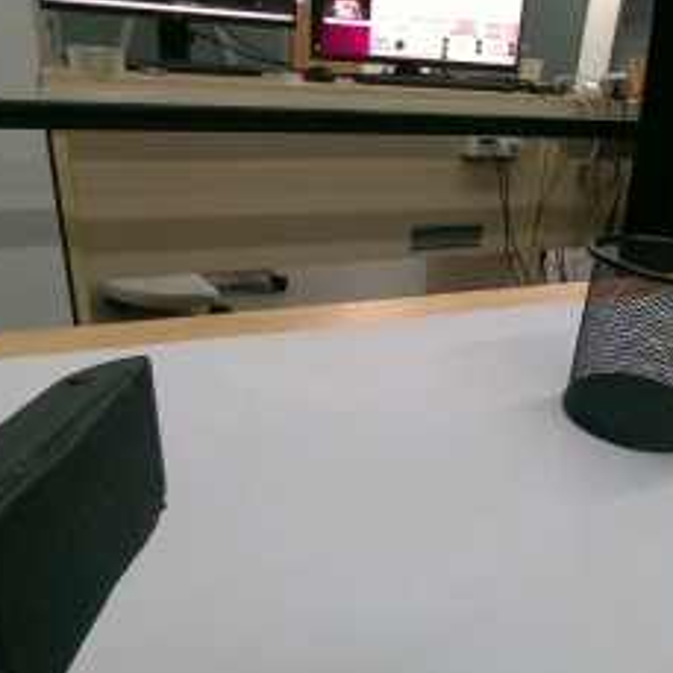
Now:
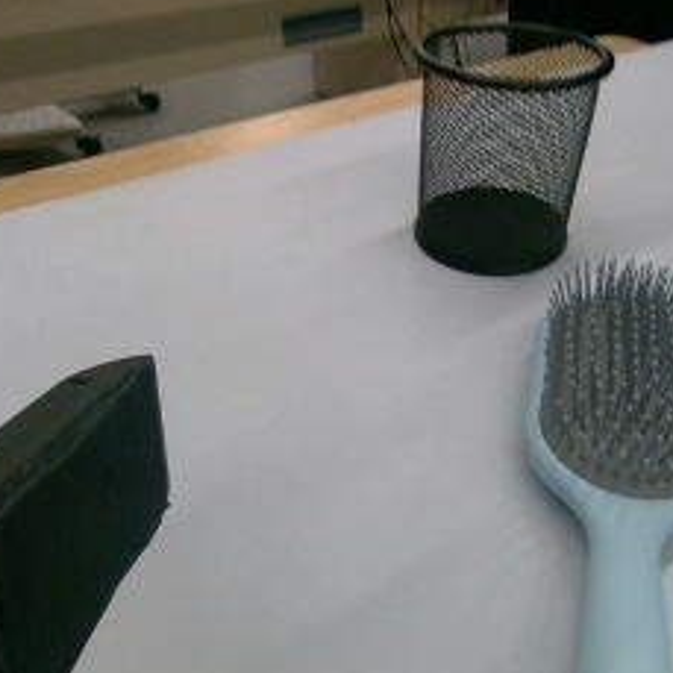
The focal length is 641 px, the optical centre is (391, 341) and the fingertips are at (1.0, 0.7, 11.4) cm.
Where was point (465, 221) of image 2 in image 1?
[615, 399]
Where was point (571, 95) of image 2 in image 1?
out of view
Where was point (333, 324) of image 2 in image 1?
[491, 469]
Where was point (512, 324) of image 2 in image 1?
[660, 494]
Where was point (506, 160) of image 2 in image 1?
[657, 351]
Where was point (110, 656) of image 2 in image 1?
out of view
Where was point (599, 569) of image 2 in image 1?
out of view
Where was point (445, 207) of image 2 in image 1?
[595, 385]
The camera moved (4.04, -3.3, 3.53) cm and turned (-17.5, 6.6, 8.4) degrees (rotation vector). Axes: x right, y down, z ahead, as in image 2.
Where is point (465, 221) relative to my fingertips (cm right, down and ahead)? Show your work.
Same point in image 1: (615, 399)
Lens distortion: small
Without the rotation = (615, 399) rotated by (17.5, -6.6, -8.4) degrees = (531, 175)
Shift in x = 531 - 465 = 66 px
Pixels from centre = 531 - 391 = 140 px
Depth = (focal length · move right - pixels from centre · move ahead) / shift = (641 · 4.04 - 140 · 3.53) / 66 = (2589.64 - 494.2) / 66 = 2095.44 / 66 = 31.7 cm
Right of the camera = (x - centre x) · depth / focal length = (465 - 391) · 31.7 / 641 = 3.7 cm
Down from the camera = (y - centre y) · depth / focal length = (221 - 341) · 31.7 / 641 = -5.9 cm
Offset = (right, down, depth) - fingertips = (3.7, -5.9, 31.7) - (1.0, 0.7, 11.4) = (2.7, -6.6, 20.3) cm
Between the fingers? no
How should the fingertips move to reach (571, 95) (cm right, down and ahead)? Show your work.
Same point in image 1: out of view, so can't triangulate
Depth by eye ≈ 27.1 cm
Right of the camera = (x - centre x) · depth / focal length = (571 - 391) · 27.1 / 641 = 7.6 cm
Down from the camera = (y - centre y) · depth / focal length = (95 - 341) · 27.1 / 641 = -10.4 cm
Offset = (right, down, depth) - fingertips = (7.6, -10.4, 27.1) - (1.0, 0.7, 11.4) = (6.6, -11.1, 15.7) cm
Between the fingers? no
